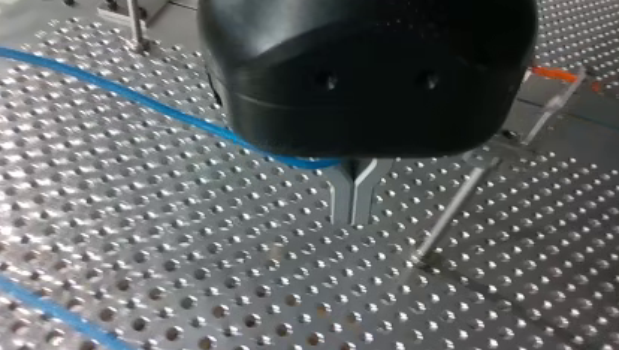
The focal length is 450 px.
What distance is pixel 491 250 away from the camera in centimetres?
33.0

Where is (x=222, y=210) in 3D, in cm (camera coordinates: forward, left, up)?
(32.1, 6.2, -2.5)

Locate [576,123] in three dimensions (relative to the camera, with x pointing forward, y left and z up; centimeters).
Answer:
(45.5, -26.7, 5.2)

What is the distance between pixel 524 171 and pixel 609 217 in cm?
7.5

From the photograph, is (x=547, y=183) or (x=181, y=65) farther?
(x=181, y=65)

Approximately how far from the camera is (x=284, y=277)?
0.954 feet

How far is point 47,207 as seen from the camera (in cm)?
30.1

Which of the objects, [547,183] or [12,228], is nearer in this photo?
[12,228]

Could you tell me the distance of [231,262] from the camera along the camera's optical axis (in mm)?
293

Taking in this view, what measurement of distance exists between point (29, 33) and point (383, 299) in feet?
1.248

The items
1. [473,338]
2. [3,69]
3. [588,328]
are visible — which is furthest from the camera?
[3,69]

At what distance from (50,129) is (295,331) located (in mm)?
235

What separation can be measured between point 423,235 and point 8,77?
351mm

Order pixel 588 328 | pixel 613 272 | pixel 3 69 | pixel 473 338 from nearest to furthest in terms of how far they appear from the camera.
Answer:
pixel 473 338, pixel 588 328, pixel 613 272, pixel 3 69

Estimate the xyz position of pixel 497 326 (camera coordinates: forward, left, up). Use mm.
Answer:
(290, -121, -98)

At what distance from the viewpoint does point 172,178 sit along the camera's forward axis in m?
0.331

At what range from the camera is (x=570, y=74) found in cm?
50.9

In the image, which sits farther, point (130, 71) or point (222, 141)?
point (130, 71)

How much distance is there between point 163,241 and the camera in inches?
11.70

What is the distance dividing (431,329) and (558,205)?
173 millimetres

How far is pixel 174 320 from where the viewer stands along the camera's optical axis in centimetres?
26.4

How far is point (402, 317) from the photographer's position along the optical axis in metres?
0.286

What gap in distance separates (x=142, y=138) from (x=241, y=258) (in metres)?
0.128
